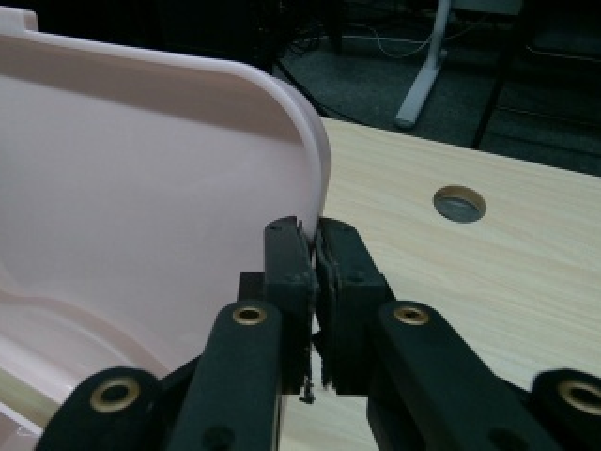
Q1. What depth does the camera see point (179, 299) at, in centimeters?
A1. 17.3

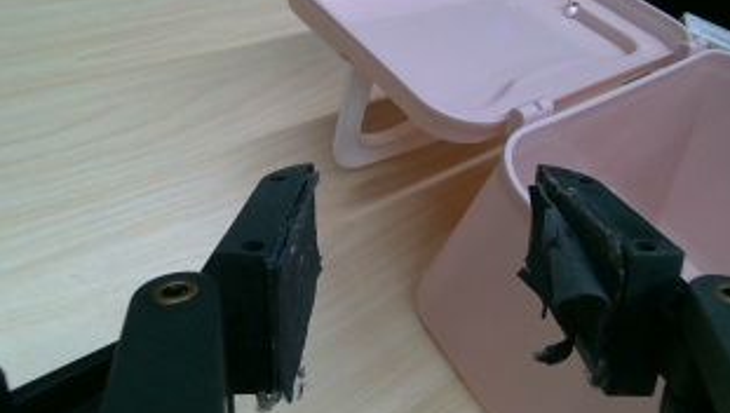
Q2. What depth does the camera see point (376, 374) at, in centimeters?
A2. 26.1

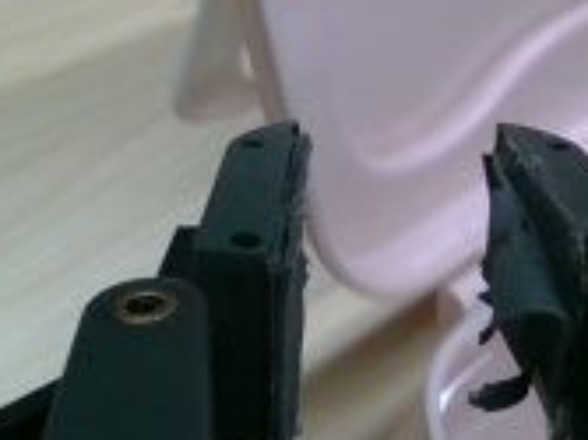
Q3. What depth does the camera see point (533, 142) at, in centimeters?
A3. 10.0

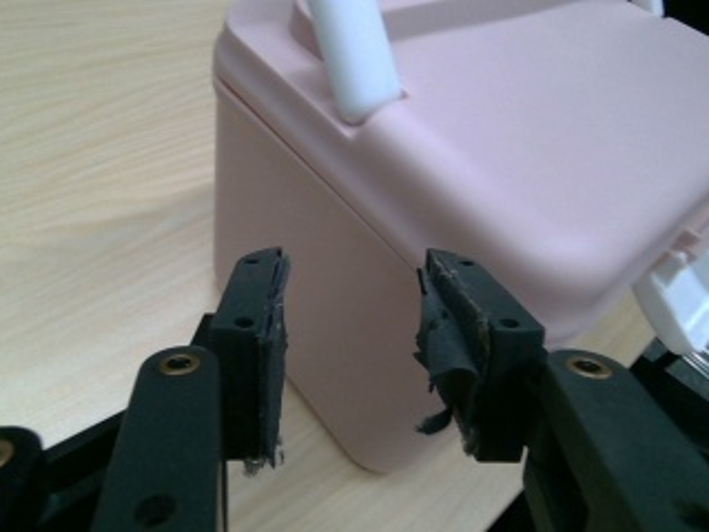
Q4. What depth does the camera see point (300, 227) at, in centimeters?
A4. 16.9

